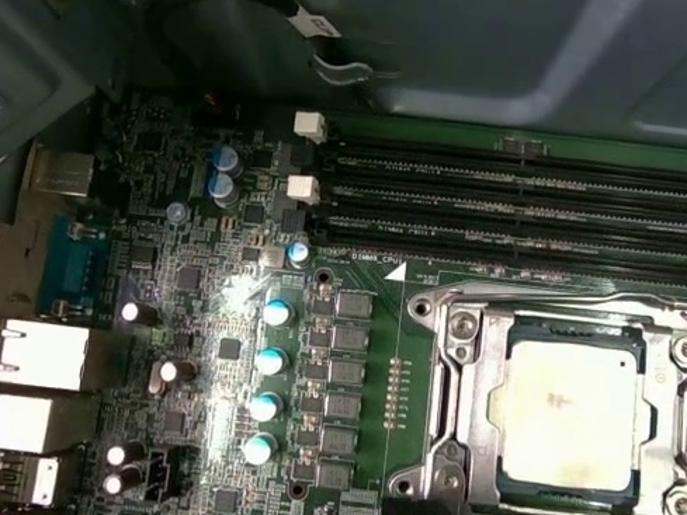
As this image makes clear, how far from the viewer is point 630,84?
0.154 metres

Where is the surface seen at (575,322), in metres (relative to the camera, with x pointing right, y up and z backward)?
(0.072, -0.020, -0.169)

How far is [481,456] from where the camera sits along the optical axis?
0.520ft

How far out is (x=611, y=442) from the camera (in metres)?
0.157

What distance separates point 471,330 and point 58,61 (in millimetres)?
127

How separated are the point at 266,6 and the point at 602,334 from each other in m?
0.134

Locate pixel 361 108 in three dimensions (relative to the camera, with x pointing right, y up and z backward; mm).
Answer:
(6, 50, -189)

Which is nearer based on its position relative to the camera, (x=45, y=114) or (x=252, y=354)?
(x=45, y=114)

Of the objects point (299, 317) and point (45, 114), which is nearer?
point (45, 114)

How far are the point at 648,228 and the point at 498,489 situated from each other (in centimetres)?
9.5

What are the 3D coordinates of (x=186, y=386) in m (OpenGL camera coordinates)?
(-0.049, -0.040, -0.174)

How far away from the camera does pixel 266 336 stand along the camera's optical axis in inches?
6.91

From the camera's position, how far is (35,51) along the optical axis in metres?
0.121

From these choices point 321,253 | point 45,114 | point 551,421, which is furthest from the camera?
point 321,253

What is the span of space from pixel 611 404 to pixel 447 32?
0.381 feet

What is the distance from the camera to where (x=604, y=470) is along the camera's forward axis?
156mm

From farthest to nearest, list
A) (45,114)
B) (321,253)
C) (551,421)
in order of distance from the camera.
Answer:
(321,253)
(551,421)
(45,114)

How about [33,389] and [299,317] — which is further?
[299,317]

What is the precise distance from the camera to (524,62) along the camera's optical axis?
15.7 centimetres

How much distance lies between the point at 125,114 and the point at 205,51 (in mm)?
44

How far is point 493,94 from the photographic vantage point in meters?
0.177

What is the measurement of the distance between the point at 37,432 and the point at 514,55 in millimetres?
163

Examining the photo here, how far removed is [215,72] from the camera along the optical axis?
176 mm
